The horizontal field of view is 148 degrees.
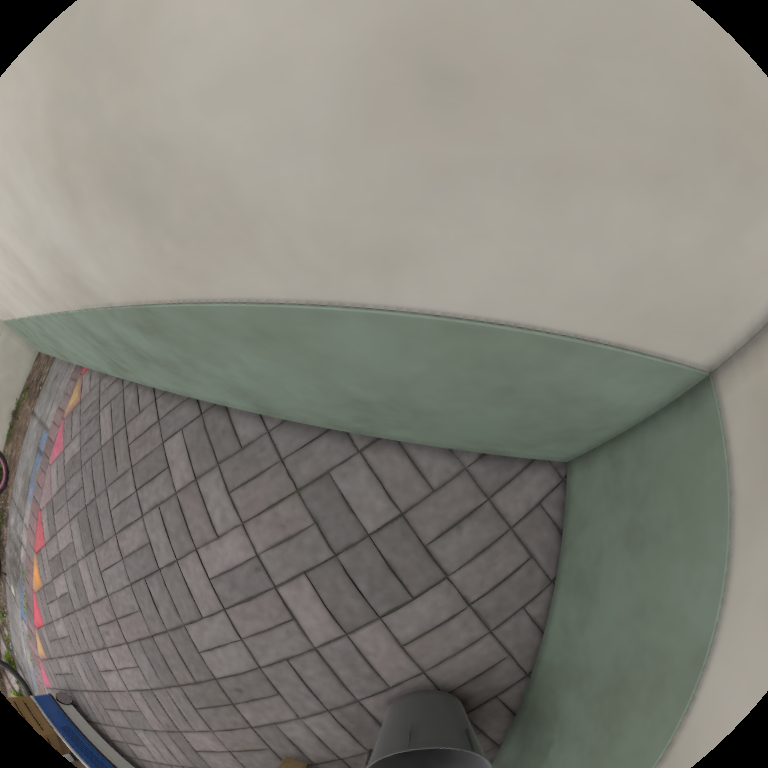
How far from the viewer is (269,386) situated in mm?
581

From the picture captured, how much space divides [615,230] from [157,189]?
1.307ft

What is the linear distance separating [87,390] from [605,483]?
6.706ft

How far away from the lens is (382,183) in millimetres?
176

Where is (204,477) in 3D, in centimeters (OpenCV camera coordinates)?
(-53.8, 28.0, 74.6)

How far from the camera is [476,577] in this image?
576mm

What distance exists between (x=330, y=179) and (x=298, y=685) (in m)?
0.992

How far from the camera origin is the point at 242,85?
10.6 cm

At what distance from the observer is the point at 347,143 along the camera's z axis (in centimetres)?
15.0

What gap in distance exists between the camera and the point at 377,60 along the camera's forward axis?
9.4 cm

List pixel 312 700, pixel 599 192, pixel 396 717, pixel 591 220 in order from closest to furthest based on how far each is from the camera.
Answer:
pixel 599 192
pixel 591 220
pixel 396 717
pixel 312 700

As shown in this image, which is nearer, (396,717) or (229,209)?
(229,209)

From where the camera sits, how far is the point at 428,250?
225mm

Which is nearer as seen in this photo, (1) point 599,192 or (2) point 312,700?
(1) point 599,192

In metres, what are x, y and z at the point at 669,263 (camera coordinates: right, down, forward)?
(0.238, -0.100, 0.150)

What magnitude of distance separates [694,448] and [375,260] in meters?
0.481

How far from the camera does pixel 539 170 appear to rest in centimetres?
13.7

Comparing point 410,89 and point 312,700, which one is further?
point 312,700

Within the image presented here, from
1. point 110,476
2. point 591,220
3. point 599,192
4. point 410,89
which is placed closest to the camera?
point 410,89

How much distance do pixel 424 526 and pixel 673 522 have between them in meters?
0.533

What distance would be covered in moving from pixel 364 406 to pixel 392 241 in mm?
382

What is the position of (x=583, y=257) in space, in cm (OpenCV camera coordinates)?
(16.0, -10.1, 18.5)

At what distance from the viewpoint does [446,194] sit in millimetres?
175
